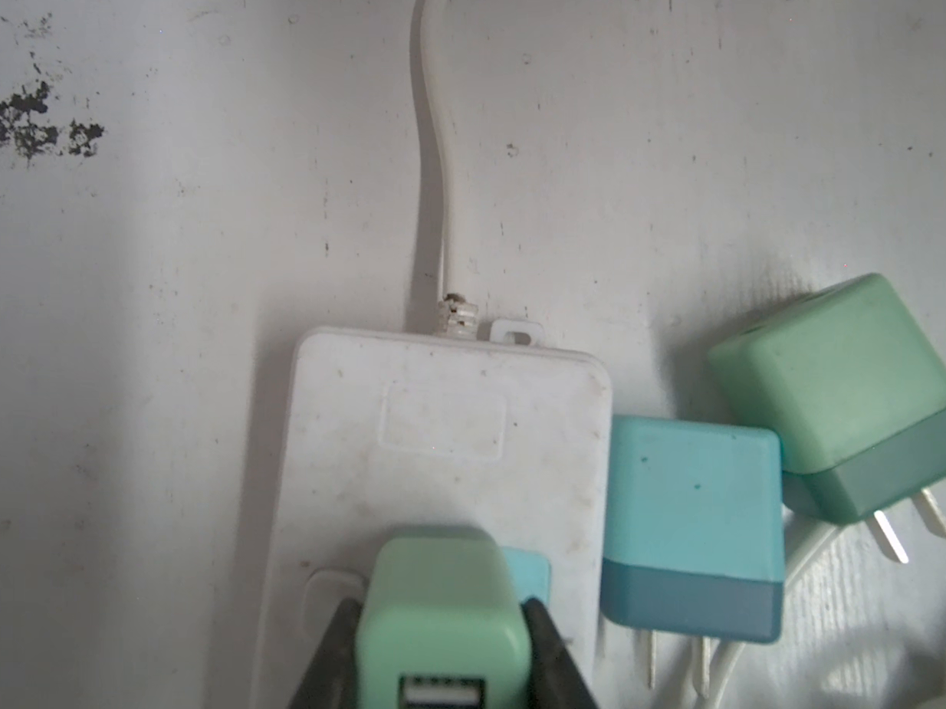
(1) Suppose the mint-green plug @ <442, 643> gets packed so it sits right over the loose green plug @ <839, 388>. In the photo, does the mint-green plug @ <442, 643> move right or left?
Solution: right
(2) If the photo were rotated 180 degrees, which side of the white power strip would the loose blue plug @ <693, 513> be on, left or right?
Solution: left
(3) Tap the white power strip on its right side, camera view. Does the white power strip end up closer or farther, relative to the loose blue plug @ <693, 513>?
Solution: farther
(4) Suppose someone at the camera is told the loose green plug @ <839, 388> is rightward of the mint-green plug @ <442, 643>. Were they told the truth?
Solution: yes
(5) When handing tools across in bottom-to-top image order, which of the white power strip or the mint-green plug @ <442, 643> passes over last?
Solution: the white power strip
